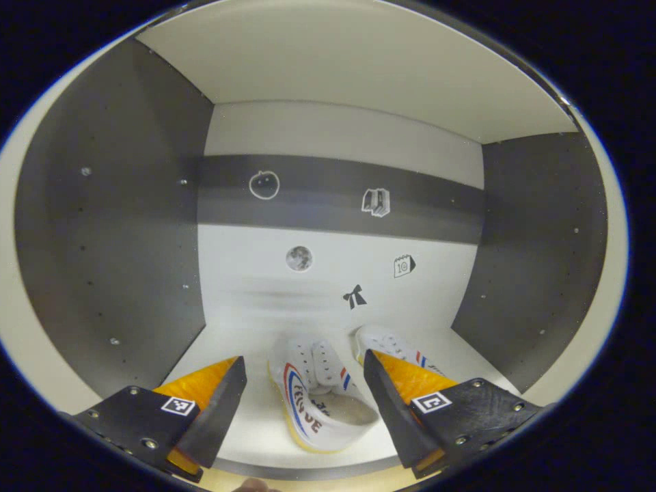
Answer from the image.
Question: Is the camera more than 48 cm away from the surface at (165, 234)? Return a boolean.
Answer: False

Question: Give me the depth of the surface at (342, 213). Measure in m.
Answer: Roughly 0.328 m from the viewpoint.

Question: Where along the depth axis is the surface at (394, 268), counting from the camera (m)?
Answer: It's 0.362 m away.

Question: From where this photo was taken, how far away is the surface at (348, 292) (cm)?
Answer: 36.6 cm, roughly.

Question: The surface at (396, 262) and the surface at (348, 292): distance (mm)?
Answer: About 102 mm apart.

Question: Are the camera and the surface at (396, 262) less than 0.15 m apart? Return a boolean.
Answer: False

